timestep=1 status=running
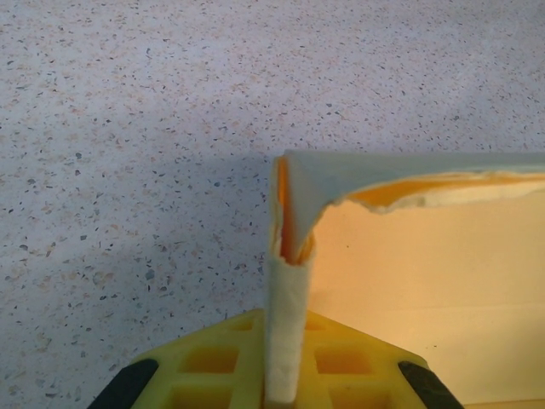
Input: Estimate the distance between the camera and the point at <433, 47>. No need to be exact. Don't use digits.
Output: three hundred seventeen millimetres
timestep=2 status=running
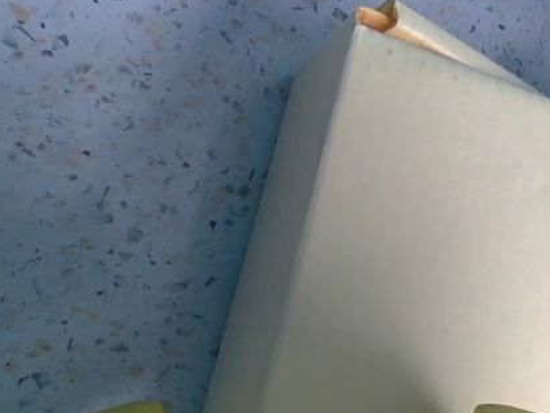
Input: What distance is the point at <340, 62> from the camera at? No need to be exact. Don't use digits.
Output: one hundred two millimetres
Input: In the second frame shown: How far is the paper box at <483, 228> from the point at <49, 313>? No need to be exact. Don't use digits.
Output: ninety-four millimetres
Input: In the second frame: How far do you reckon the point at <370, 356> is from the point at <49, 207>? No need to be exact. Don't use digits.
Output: seventy-five millimetres
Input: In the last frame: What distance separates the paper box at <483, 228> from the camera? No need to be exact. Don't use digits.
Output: one hundred two millimetres
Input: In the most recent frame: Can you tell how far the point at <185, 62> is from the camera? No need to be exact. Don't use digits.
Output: one hundred twenty-nine millimetres
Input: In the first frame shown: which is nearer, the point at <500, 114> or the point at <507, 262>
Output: the point at <507, 262>
